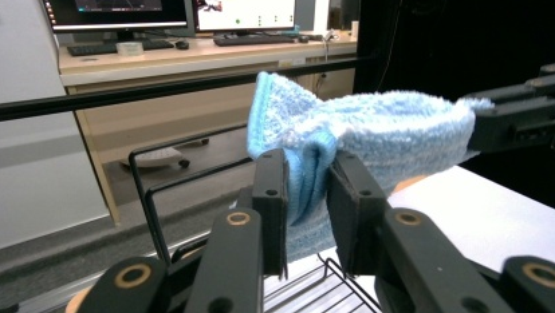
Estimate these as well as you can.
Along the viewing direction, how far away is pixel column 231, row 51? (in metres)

Roughly 1.38 m from the viewpoint.

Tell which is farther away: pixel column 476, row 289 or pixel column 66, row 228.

I'd go with pixel column 66, row 228.

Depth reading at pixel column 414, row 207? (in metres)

Close to 0.56 m.

